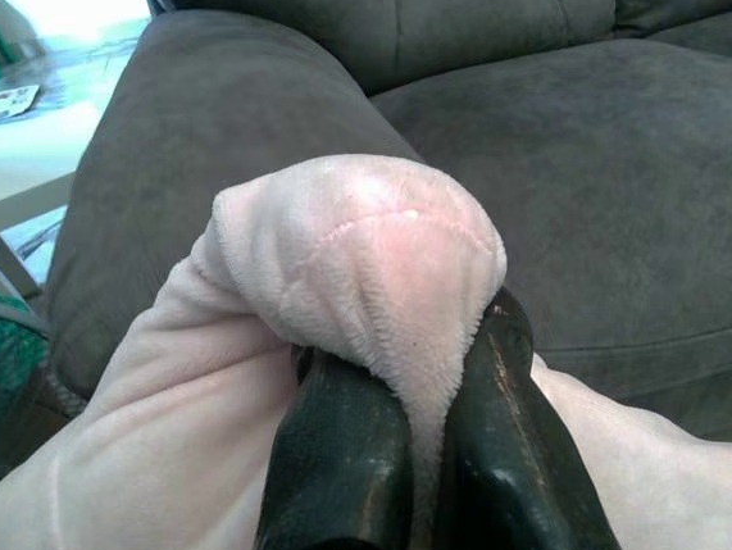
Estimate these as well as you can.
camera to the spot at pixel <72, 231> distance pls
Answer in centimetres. 28.6
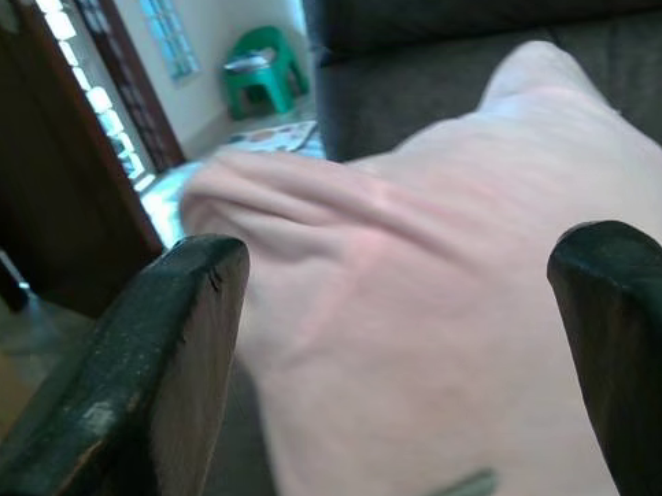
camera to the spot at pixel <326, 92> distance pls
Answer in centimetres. 65.2
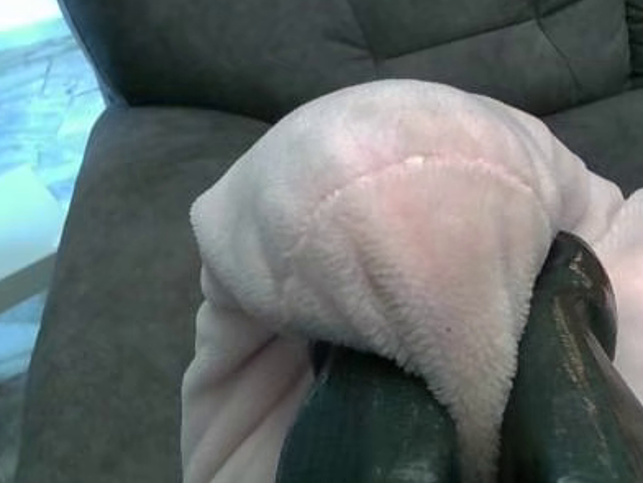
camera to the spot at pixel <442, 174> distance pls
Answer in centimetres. 6.5
